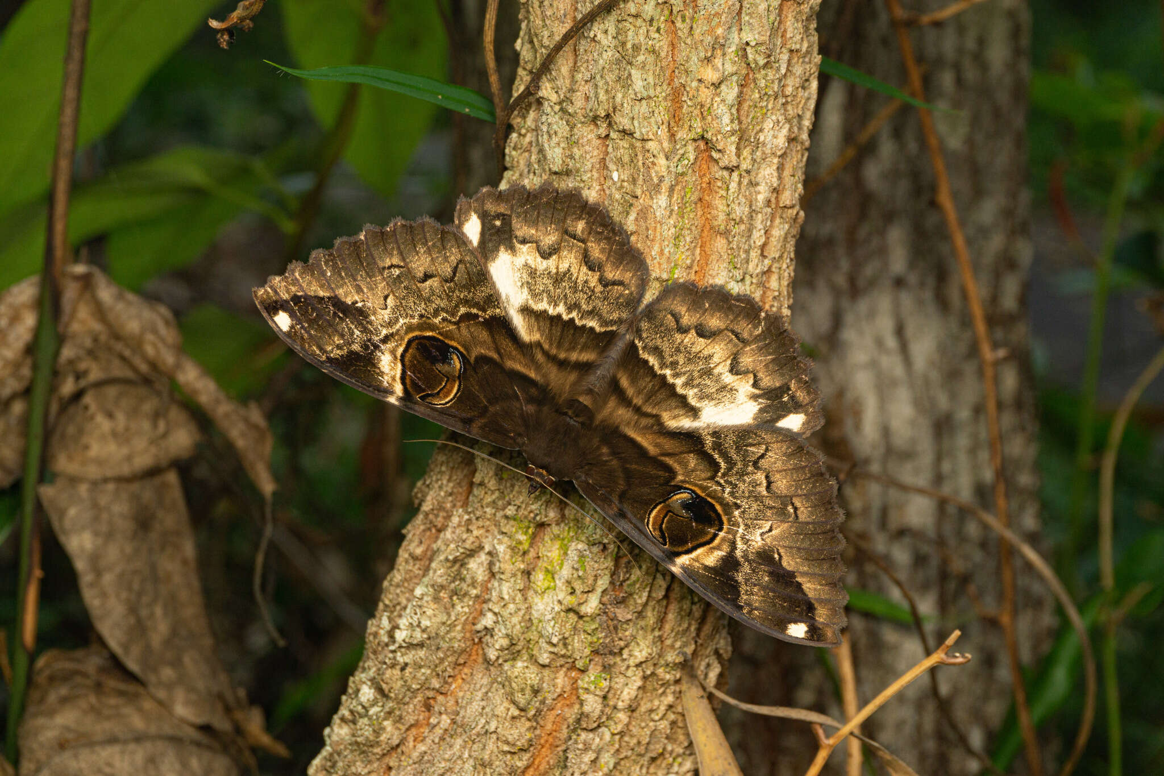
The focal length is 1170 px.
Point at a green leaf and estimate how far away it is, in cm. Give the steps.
Location: (406, 87)
Endpoints: (267, 62), (493, 106)
Span in pixels = √((493 - 267)² + (106 - 62)²) = 230 px
Actual span ≈ 3.8 cm
Distance from the camera = focal length × actual span / span in pixels = 1170 × 3.8 / 230 = 19.3 cm
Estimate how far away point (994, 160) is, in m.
0.302
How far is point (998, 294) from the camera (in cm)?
30.8
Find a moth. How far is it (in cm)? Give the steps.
Location: (594, 386)
Endpoints: (347, 237), (840, 540)
Span in pixels = √((840 - 347)² + (540 - 237)²) = 579 px
Actual span ≈ 9.6 cm
Distance from the camera = focal length × actual span / span in pixels = 1170 × 9.6 / 579 = 19.4 cm
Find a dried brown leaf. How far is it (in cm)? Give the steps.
Location: (143, 588)
Endpoints: (90, 481), (213, 727)
Span in pixels = √((213 - 90)² + (727 - 481)²) = 275 px
Actual span ≈ 5.4 cm
Distance from the camera = focal length × actual span / span in pixels = 1170 × 5.4 / 275 = 23.0 cm
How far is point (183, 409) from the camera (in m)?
0.240
